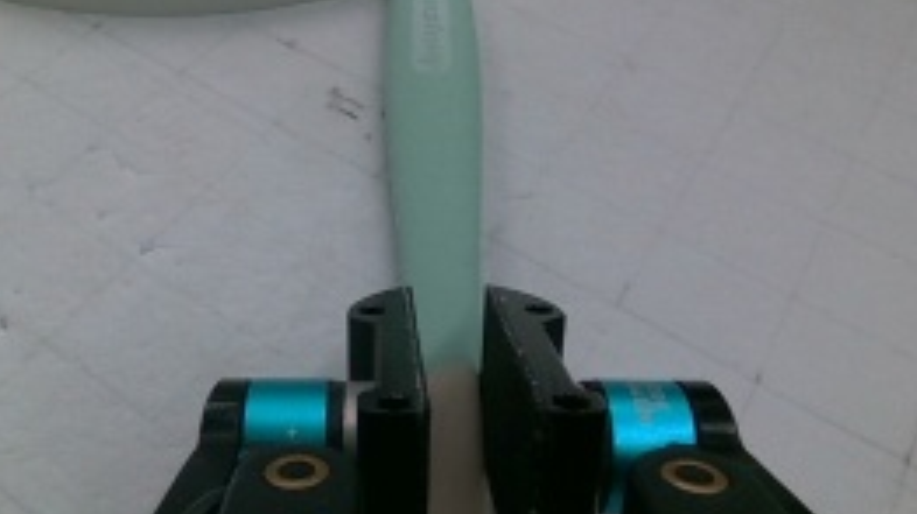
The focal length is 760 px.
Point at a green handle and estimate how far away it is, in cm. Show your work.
Position in the image: (432, 92)
Opposite edges: (390, 155), (481, 155)
Span in the image = 481 − 390 = 91 px
True span ≈ 1.5 cm
Depth = focal length × true span ÷ span in the image = 760 × 1.5 ÷ 91 = 12.5 cm
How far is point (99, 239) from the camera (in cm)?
12.8
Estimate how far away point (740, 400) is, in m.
0.116
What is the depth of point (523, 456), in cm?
8.0
